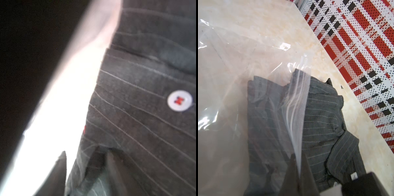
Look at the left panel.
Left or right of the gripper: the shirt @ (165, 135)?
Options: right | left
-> right
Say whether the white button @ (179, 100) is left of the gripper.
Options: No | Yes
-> No
